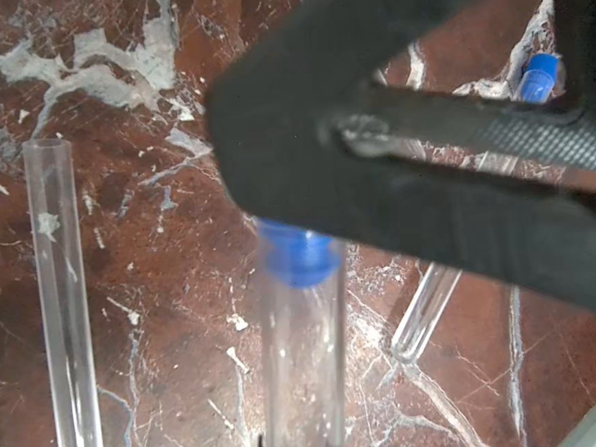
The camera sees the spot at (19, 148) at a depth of 6.8 in.
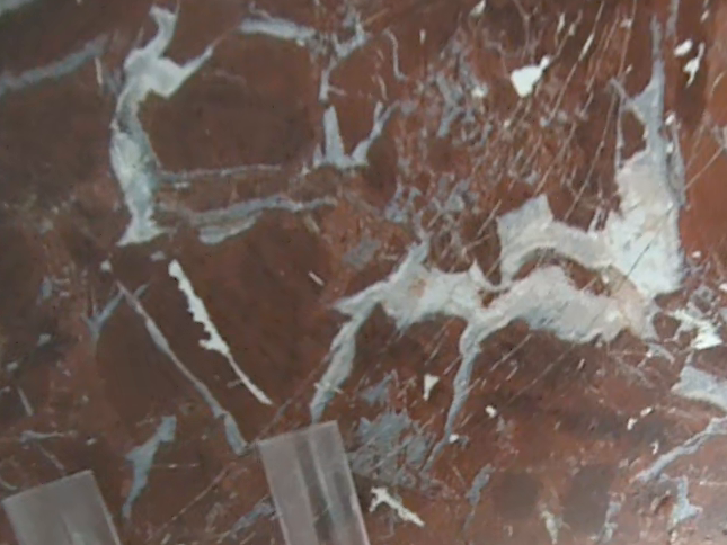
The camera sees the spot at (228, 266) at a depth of 6.6 in.
